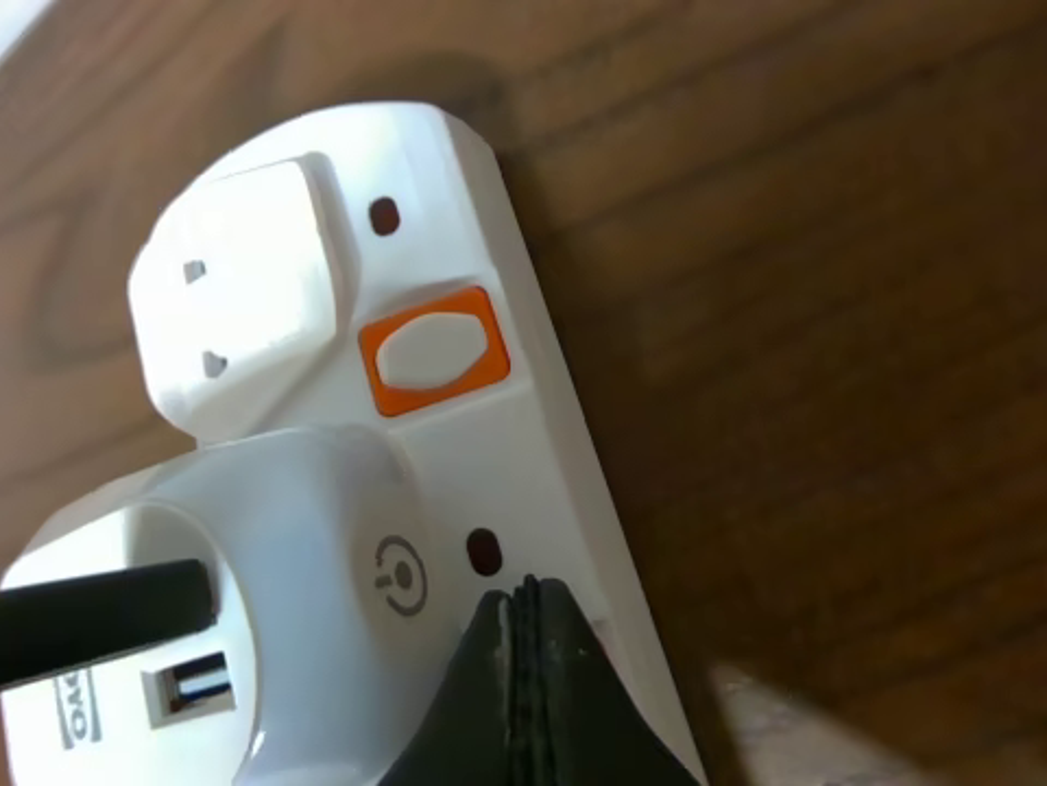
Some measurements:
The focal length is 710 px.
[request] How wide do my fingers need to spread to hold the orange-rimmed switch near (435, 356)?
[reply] 1.5 centimeters, roughly.
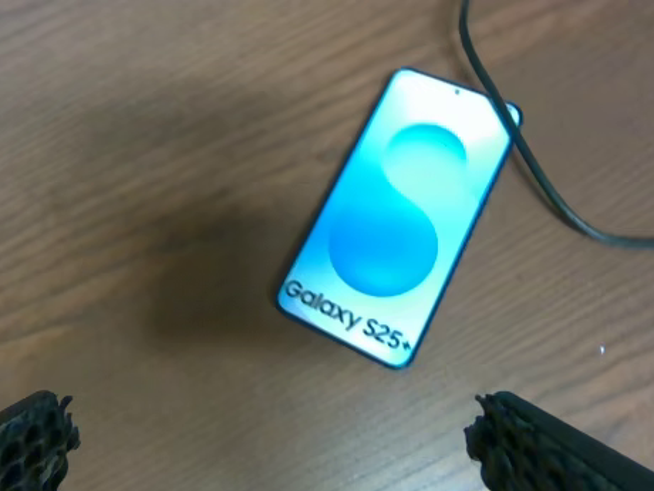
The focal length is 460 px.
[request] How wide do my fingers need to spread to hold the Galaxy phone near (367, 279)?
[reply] 7.2 centimeters, roughly.
